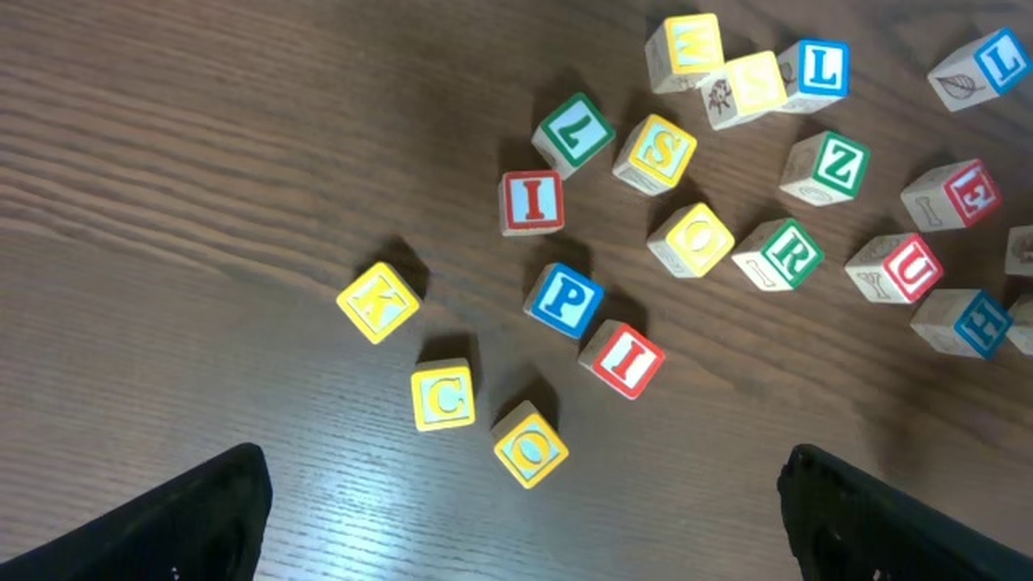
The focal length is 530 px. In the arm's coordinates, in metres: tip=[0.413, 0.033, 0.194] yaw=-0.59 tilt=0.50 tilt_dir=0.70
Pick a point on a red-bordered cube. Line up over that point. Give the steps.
Red-bordered cube: at (622, 355)
Going straight down, the gripper lands at: (467, 365)
Offset right in the image ≈ 0.080 m
Offset up in the image ≈ 0.004 m
Image right, in the arm's axes = (cos(yaw), sin(yaw)) = (cos(-0.59), sin(-0.59)) = (0.831, -0.556)
Image up, in the arm's axes = (-sin(yaw), cos(yaw)) = (0.556, 0.831)
Move = offset right × image right + offset up × image up = 0.080 × (0.831, -0.556) + 0.004 × (0.556, 0.831) = (0.069, -0.041) m
Goal = tip + move = (0.413, 0.033) + (0.069, -0.041) = (0.482, -0.008) m
Length of the move = √(0.069² + (-0.041)²) = 0.080 m
Lined up to begin with (within 0.02 m)? 0.080 ≥ 0.02, so no
